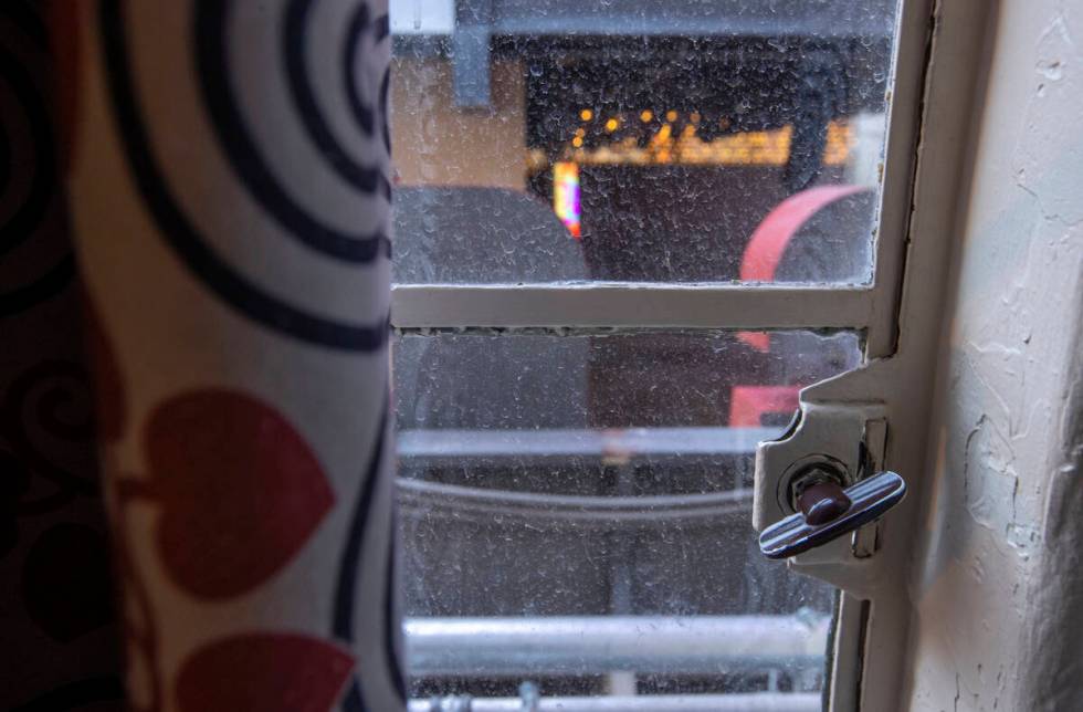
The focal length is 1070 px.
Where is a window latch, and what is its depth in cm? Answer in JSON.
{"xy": [829, 509], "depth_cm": 48.0}
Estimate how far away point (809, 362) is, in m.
0.569
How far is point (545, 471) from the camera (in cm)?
58.7
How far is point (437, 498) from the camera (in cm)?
59.3
